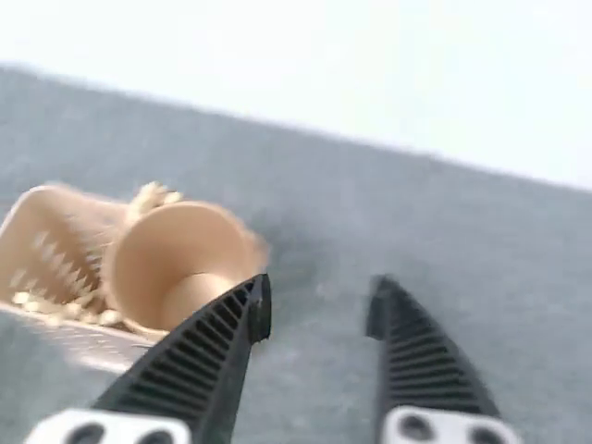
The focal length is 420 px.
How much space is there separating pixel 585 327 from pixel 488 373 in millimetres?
135

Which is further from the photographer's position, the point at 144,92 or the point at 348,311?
the point at 144,92

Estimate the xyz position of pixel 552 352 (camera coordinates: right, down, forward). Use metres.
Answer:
(0.265, 0.138, 0.427)

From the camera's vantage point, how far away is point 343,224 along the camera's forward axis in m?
0.468

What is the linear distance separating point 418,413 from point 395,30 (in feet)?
1.352

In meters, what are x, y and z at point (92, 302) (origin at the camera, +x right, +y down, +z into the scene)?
(-0.175, 0.076, 0.372)

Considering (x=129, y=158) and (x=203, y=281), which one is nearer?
(x=203, y=281)

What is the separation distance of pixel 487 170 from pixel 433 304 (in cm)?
21.4

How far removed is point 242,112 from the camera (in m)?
0.532

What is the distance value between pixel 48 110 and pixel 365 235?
1.273 feet

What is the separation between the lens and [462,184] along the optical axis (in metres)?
0.525

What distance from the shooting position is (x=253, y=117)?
528 millimetres

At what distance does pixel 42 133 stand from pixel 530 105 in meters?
0.539

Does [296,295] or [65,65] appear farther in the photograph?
[65,65]

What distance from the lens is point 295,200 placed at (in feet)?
1.555

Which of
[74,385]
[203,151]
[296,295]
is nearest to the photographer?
[74,385]

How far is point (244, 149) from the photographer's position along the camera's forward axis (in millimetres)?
499

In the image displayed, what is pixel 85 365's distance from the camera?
0.354 meters

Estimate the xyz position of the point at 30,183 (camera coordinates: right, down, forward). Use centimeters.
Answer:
(-26.7, -3.4, 43.2)

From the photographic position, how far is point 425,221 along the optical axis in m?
0.488

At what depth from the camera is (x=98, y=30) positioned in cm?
46.8

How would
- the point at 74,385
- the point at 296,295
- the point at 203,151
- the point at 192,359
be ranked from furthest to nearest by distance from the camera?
the point at 203,151
the point at 296,295
the point at 74,385
the point at 192,359
